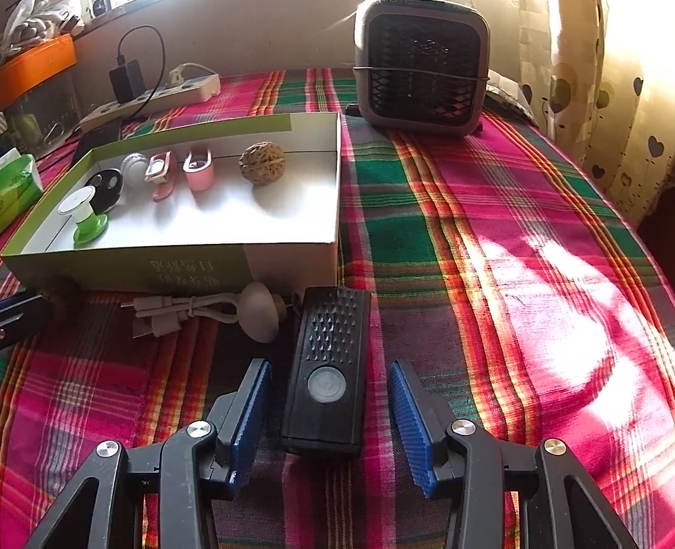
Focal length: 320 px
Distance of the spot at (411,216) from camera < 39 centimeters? yes
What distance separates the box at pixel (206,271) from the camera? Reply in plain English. It's about 13.7 centimeters away.
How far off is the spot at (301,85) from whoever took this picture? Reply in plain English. The depth is 40.0 centimeters.
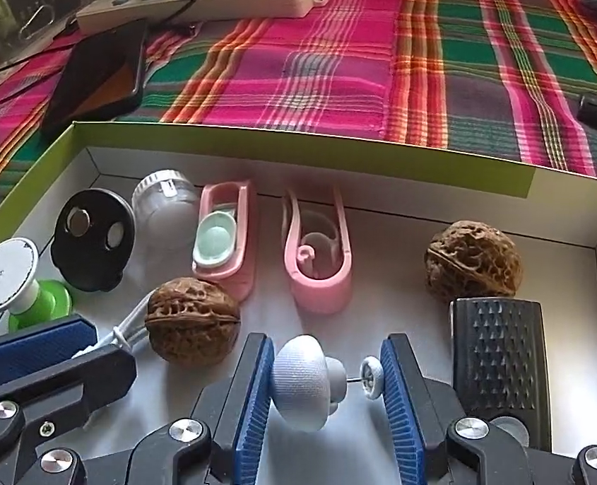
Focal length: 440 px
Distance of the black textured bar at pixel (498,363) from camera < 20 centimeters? yes
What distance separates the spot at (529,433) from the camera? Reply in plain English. It's about 8.9 centimeters away.
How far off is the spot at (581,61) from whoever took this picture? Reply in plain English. The depth is 23.8 centimeters.
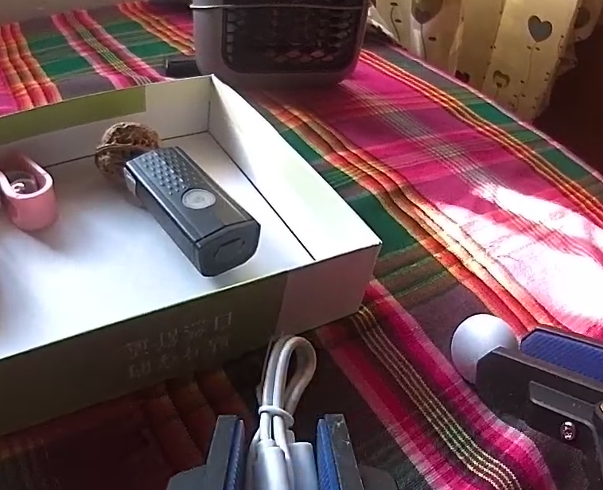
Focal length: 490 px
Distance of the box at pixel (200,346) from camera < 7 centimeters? no
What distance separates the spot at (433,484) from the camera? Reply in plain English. It's about 13.6 centimeters away.
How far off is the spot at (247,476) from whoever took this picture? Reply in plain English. The depth is 10.6 centimeters.
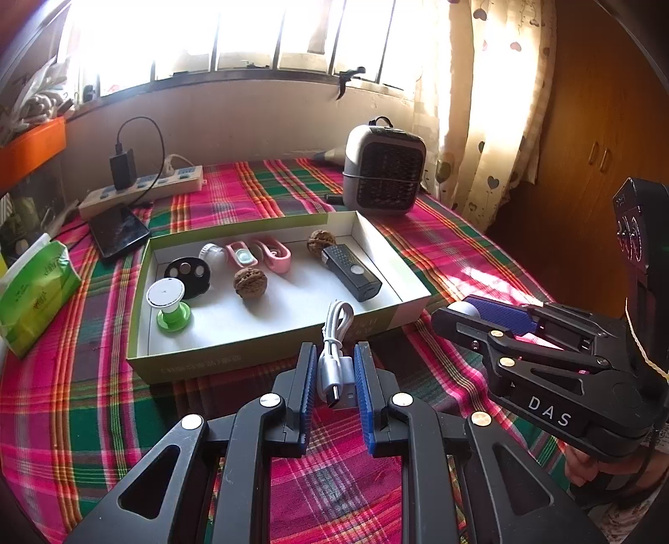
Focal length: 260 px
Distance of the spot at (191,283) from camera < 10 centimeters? no
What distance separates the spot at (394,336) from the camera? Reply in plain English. It's about 21.8 centimeters away.
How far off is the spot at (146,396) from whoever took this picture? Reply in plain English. The depth is 13.8 centimeters.
